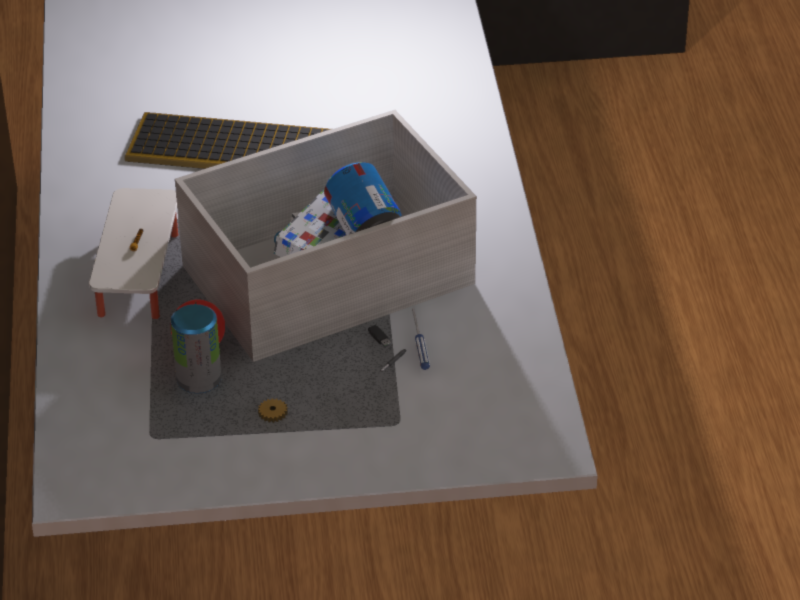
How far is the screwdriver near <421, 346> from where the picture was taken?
around 3.30 m
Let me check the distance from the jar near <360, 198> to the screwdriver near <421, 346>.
around 0.24 m
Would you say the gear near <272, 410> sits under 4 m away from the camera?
yes
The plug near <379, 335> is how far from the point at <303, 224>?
around 0.20 m
